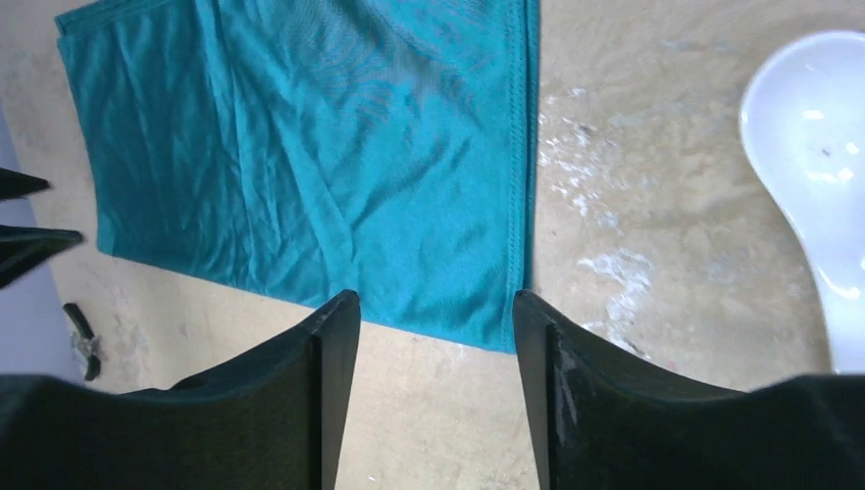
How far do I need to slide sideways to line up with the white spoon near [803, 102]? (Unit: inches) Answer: 4.9 in to the right.
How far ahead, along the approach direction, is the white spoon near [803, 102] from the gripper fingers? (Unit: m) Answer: 0.051 m.
